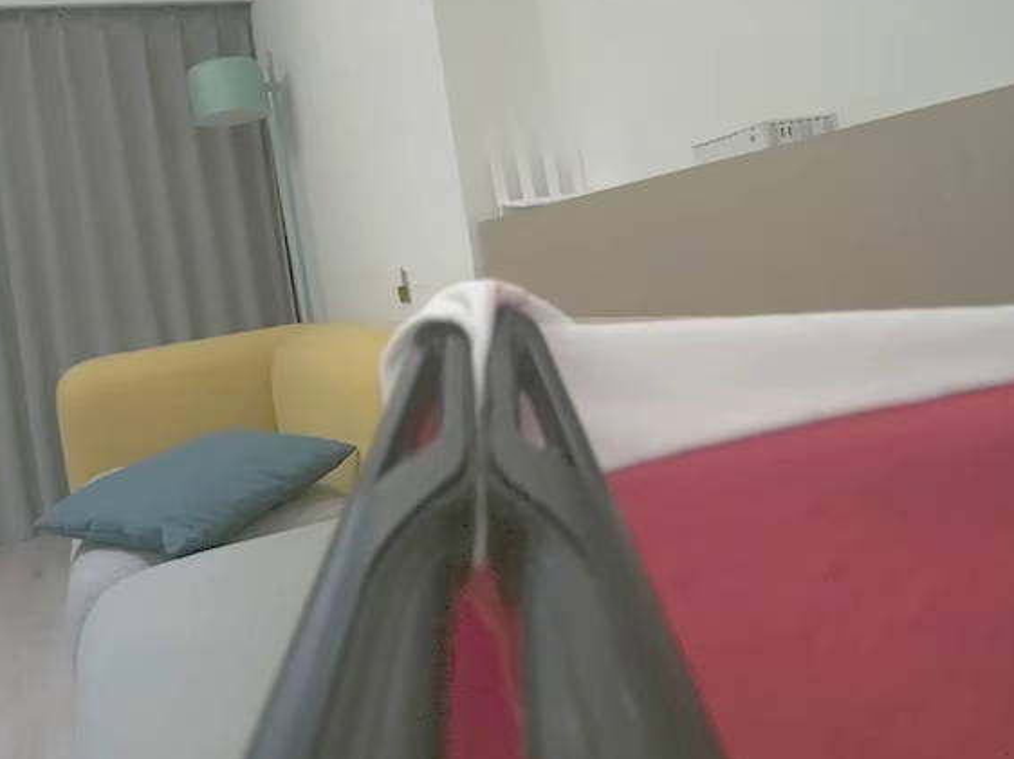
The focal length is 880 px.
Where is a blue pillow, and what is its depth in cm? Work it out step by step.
Pixel: (193, 484)
Endpoints: (81, 542), (334, 441)
Apparent span = sqrt((334 - 81)**2 + (542 - 441)**2) = 272 px
Physical span ~ 52.9 cm
Depth = focal length * physical span / apparent span = 880 * 52.9 / 272 = 171.1 cm
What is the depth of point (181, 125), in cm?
375.1
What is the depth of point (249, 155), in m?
3.85
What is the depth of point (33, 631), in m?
2.33
